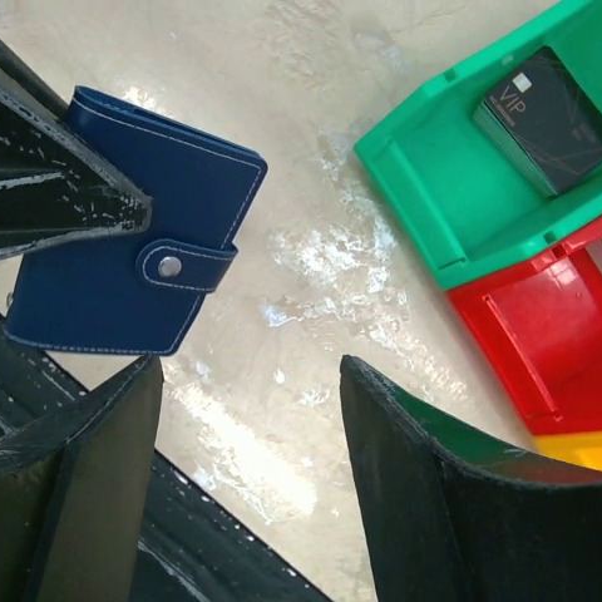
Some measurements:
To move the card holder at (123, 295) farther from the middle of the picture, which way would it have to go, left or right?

left

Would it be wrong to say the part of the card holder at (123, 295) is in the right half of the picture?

yes

